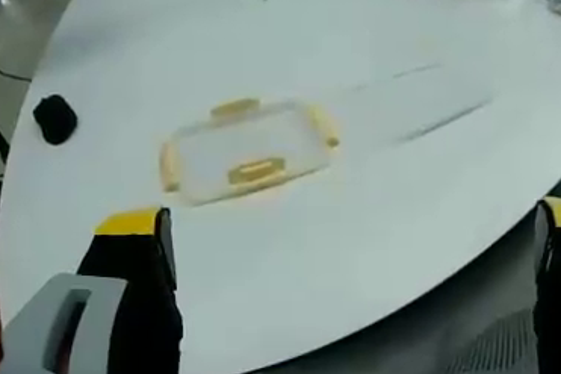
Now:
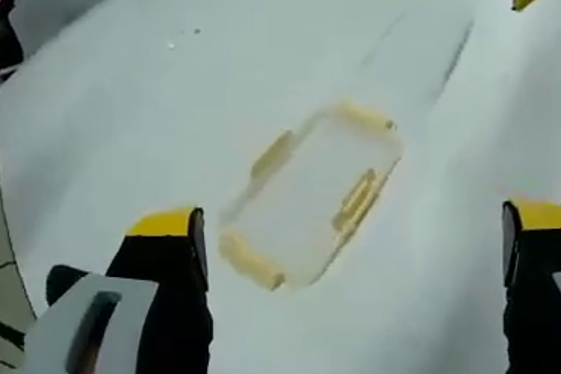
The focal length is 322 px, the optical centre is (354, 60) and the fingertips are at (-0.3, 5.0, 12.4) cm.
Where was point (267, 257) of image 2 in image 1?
[177, 170]
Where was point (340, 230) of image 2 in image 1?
[233, 184]
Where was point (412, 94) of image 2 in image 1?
[378, 131]
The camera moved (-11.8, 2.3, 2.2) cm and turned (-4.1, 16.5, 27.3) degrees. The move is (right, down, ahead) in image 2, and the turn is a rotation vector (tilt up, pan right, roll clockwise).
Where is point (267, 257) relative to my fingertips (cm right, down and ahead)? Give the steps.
Match in image 1: (177, 170)
Lens distortion: noticeable, but triangulation still works here
Without the rotation = (177, 170) rotated by (4.1, -16.5, -27.3) degrees = (128, 268)
Disparity in x = 128 - 267 = -139 px
Pixels from centre = 128 - 354 = -226 px
Depth = (focal length * move right - pixels from centre * move ahead) / disparity = (322 * (-11.8) - (-226) * 2.2) / (-139) = (-3799.6 - (-497.2)) / (-139) = -3302.4 / (-139) = 23.8 cm
Right of the camera ≈ -7.7 cm
Down from the camera ≈ 17.4 cm
From the fingertips = (right, down, depth) - fingertips = (-7.7, 17.4, 23.8) - (-0.3, 5.0, 12.4) = (-7.4, 12.4, 11.4) cm
If I closed now, would that point be between the fingertips? no
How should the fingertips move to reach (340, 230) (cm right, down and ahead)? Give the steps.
Match in image 1: (233, 184)
Lens distortion: noticeable, but triangulation still works here
Without the rotation = (233, 184) rotated by (4.1, -16.5, -27.3) degrees = (199, 241)
Disparity in x = 199 - 340 = -141 px
Pixels from centre = 199 - 354 = -155 px
Depth = (focal length * move right - pixels from centre * move ahead) / disparity = (322 * (-11.8) - (-155) * 2.2) / (-141) = (-3799.6 - (-341)) / (-141) = -3458.6 / (-141) = 24.5 cm
Right of the camera ≈ -1.2 cm
Down from the camera ≈ 14.4 cm
From the fingertips = (right, down, depth) - fingertips = (-1.2, 14.4, 24.5) - (-0.3, 5.0, 12.4) = (-0.9, 9.4, 12.1) cm
If I closed now, would that point be between the fingertips? no
